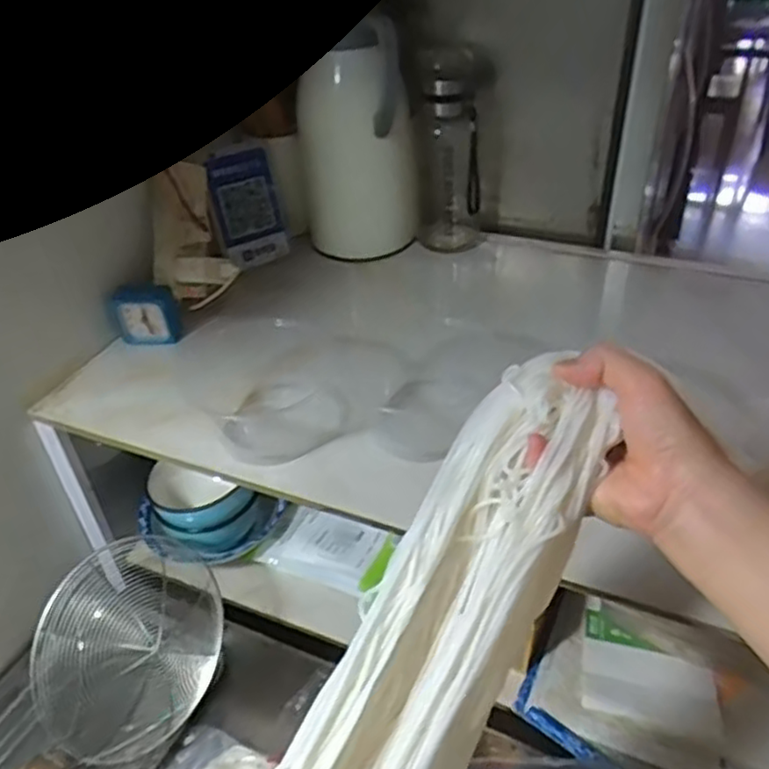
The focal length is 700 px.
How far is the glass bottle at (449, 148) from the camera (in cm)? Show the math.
Edge pixels: (448, 46), (451, 253)
Physical size ≈ 25.4 cm
Size in pixels = sqrt((451 - 448)^2 + (253 - 46)^2) = 207 px
Distance from the camera = focal length * physical size / size in pixels = 700 * 25.4 / 207 = 85.9 cm
